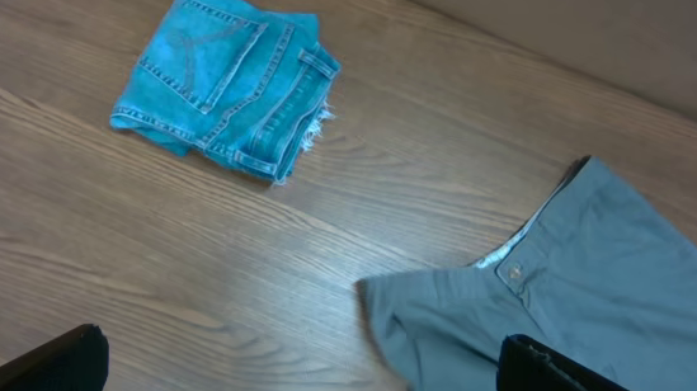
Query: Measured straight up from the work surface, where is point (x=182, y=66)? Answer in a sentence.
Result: It's 5.3 cm up.
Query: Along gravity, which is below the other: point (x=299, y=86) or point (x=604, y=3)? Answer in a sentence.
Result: Point (x=299, y=86) is lower.
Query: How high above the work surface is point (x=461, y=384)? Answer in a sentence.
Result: Its height is 0.0 cm.
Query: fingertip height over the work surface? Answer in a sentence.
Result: The tips are 41.4 cm up.
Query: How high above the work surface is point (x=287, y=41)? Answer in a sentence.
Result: Its height is 7.1 cm.
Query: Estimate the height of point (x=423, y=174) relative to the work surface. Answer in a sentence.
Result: It's 0.0 cm up.
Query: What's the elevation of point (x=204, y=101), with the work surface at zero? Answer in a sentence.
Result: Its height is 5.2 cm.
